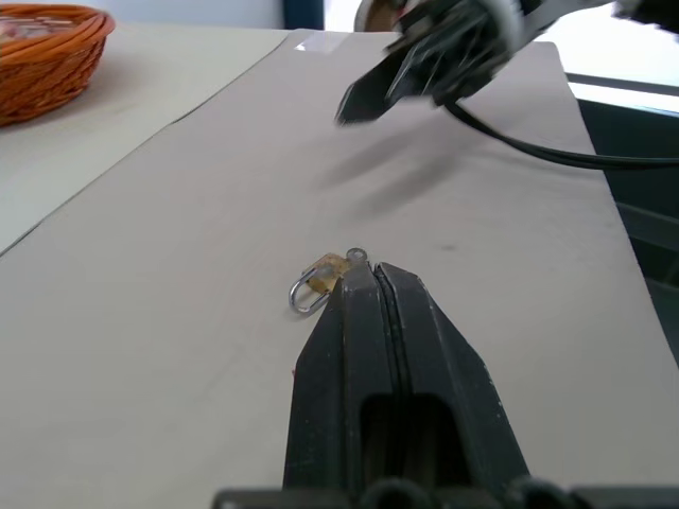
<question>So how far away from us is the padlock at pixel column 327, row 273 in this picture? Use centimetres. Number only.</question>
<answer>22.3</answer>
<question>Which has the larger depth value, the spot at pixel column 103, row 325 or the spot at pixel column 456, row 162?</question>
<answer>spot at pixel column 456, row 162</answer>
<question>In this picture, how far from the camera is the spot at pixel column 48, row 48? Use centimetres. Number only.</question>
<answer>36.2</answer>
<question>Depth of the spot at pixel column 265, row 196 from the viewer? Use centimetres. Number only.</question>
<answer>28.4</answer>
